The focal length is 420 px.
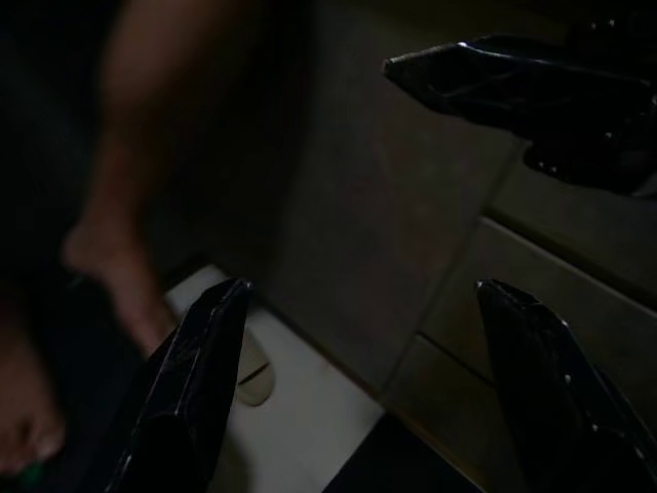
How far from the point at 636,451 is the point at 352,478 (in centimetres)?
72.1

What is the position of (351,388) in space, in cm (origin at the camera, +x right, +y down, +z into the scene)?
(3.4, 25.9, 72.9)

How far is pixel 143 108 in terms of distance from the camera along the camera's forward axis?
1.185ft

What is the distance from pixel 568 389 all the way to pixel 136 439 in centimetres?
7.2

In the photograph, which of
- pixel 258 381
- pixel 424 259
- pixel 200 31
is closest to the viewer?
pixel 200 31

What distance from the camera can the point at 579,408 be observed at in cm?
6.8

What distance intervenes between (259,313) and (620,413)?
30.40 inches

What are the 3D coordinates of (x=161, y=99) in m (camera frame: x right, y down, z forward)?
(-0.149, -0.124, 0.359)

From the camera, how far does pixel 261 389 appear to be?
746 millimetres

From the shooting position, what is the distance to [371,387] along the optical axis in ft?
2.25

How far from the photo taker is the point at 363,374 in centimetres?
67.7

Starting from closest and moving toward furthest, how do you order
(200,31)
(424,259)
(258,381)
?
(200,31), (424,259), (258,381)

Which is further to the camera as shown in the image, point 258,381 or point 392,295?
point 258,381

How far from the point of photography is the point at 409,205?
17.55 inches

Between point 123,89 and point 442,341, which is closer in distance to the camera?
point 123,89

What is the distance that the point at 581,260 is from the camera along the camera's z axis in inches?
14.11

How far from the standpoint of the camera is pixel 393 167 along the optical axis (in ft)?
1.42

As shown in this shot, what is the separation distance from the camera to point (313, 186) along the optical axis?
51.9cm

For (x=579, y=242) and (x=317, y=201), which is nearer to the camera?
(x=579, y=242)

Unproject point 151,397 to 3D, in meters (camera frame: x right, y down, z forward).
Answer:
(-0.030, 0.026, 0.068)

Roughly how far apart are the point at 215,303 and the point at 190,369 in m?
0.02

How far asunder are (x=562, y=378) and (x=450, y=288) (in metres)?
0.41

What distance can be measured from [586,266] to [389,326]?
0.27m
